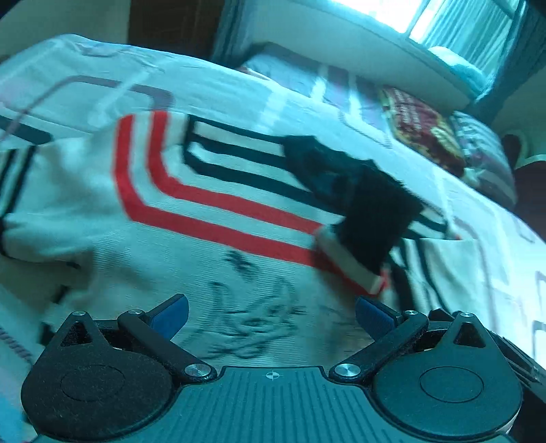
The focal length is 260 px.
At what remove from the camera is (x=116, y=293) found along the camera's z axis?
153mm

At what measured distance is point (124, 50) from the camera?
35.9cm

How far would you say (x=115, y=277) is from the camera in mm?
156

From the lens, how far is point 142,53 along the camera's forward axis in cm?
36.3

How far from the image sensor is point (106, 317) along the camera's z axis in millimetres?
146

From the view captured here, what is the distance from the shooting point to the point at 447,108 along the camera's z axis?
147.5 cm

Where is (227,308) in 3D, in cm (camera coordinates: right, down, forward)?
(-3.6, 5.4, 17.9)

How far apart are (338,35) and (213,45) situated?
903mm

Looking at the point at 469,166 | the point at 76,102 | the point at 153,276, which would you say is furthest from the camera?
the point at 469,166

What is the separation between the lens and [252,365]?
164 millimetres

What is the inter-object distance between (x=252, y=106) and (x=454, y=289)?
37.6cm

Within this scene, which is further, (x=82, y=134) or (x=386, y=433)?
(x=82, y=134)

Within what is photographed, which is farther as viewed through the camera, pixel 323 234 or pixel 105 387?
pixel 323 234

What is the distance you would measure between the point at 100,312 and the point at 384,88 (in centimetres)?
181.3

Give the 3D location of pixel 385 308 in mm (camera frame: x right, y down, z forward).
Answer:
(53, 35, 110)

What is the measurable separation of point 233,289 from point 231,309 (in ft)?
0.052

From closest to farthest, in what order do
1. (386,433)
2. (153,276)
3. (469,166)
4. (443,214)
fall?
(386,433) < (153,276) < (443,214) < (469,166)

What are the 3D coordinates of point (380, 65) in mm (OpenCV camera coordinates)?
(751, -1221, 1408)

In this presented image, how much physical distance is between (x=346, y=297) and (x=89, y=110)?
397mm

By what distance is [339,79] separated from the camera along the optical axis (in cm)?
136.7

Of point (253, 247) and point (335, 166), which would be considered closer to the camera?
point (253, 247)

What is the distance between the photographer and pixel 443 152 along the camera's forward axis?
1.069 m

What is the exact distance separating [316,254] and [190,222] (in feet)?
0.376
